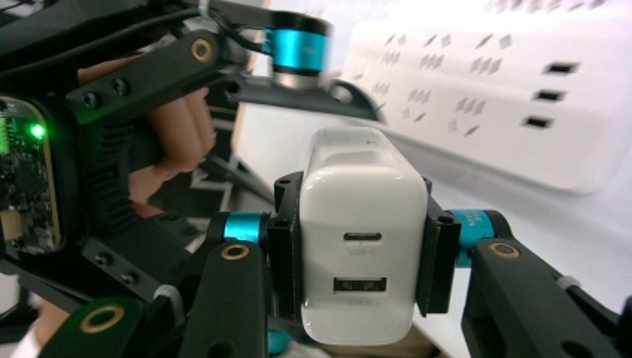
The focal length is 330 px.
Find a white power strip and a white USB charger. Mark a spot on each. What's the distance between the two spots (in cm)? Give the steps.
White power strip: pixel (477, 96), depth ~ 19.6 cm
White USB charger: pixel (362, 246), depth ~ 8.0 cm
Gap in the image plane ~ 11.0 cm
Depth gap = 19.6 - 8.0 = 11.6 cm
Distance = sqrt(gap in the image plane**2 + depth gap**2) = sqrt(11.0**2 + 11.6**2) = 16.0 cm
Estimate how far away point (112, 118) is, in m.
0.11
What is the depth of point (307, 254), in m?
0.08
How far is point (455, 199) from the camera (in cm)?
23.1
